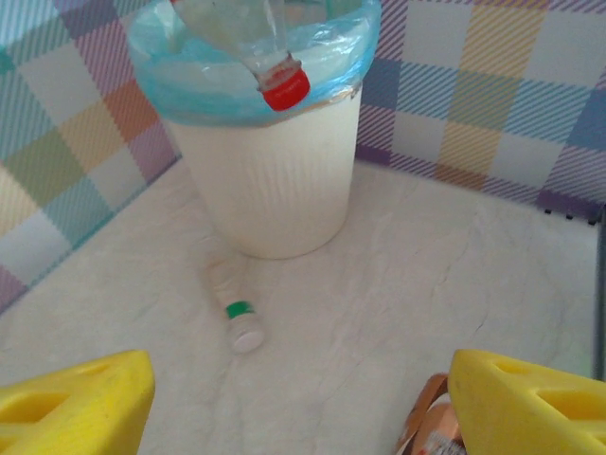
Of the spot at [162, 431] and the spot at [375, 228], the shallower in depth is the spot at [162, 431].
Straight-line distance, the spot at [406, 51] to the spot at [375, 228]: 28.1 cm.
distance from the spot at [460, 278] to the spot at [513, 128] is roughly 26.4 cm
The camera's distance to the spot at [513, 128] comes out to 57.5 cm.
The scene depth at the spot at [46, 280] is 56.0 cm.
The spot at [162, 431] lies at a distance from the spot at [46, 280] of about 31.7 cm.
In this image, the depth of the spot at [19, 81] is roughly 48.0 cm.
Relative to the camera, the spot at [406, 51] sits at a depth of 57.7 cm.
